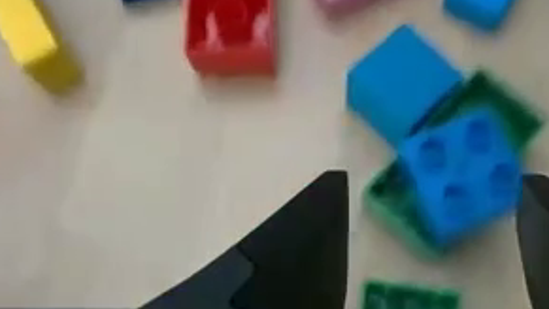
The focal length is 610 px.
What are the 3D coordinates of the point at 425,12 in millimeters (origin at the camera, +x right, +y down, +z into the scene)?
(63, -59, 245)

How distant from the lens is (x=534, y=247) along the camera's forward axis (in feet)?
0.30

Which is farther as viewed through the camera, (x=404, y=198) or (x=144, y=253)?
(x=144, y=253)

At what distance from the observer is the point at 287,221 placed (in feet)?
0.28

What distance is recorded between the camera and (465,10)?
235mm

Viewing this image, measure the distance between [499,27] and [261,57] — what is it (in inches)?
3.94

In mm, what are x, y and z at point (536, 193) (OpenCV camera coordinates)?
(40, 6, 90)

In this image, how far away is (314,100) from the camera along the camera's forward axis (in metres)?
0.24

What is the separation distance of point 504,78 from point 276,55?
0.301ft

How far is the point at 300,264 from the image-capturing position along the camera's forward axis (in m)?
0.07

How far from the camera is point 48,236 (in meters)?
0.23

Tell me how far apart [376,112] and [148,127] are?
0.285 ft

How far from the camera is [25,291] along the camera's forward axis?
226 millimetres

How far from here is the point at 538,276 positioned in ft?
0.29

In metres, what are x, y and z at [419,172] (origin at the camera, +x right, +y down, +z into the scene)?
(0.045, 0.006, 0.184)

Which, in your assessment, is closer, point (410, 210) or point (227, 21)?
point (410, 210)

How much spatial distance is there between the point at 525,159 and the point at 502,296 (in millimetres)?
52

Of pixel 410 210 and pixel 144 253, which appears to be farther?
pixel 144 253

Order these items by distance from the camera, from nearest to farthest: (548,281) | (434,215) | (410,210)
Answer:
1. (548,281)
2. (434,215)
3. (410,210)

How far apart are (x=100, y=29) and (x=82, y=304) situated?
105 mm

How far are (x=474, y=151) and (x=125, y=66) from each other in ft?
0.46

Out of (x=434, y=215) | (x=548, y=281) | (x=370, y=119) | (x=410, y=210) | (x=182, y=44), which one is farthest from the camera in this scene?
(x=182, y=44)

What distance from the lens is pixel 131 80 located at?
0.805 feet
